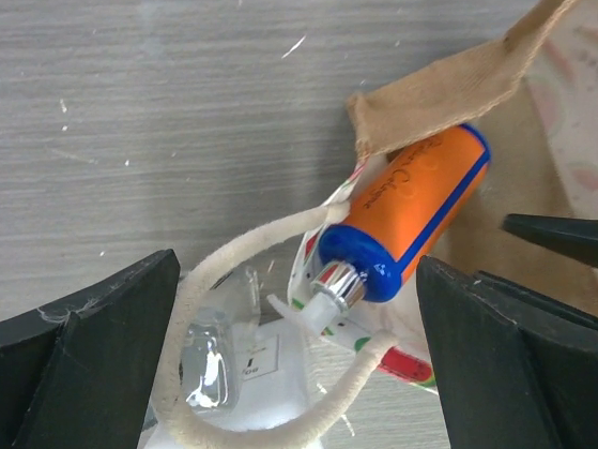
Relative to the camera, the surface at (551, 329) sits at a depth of 8.2 cm.
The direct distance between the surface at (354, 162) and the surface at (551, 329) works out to 25.9 cm.
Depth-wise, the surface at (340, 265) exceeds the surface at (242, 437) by 9.8 cm.
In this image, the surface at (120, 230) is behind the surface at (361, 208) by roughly 8.3 cm.
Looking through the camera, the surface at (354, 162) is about 33.2 cm away.
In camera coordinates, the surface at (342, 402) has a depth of 17.7 cm.
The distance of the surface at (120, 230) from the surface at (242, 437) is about 23.4 cm.
